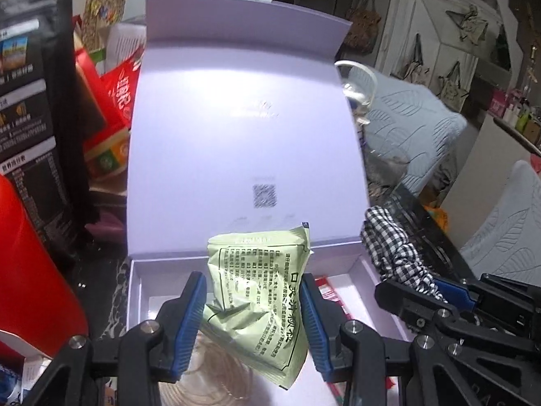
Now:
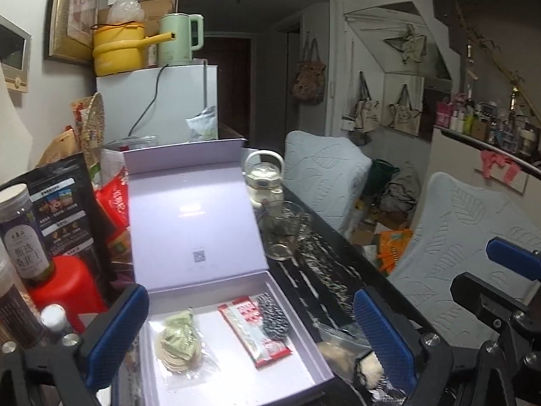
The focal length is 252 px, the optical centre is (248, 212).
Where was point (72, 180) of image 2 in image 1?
[35, 23]
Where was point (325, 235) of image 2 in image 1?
[403, 196]
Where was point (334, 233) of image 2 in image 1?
[411, 197]
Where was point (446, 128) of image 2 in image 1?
[499, 118]
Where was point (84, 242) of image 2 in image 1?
[36, 146]
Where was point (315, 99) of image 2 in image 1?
[363, 48]
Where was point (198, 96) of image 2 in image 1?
hidden
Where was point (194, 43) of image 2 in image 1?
out of view
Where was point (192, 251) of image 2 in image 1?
[253, 183]
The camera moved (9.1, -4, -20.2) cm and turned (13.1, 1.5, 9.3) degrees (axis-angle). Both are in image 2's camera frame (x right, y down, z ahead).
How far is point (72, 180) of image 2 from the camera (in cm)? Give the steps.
In image 1: (35, 23)
Lens distortion: too large to triangulate
Depth by eye: about 31.7 cm
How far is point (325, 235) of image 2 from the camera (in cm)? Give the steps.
In image 1: (403, 196)
Lens distortion: too large to triangulate
Depth by eye: about 63.8 cm
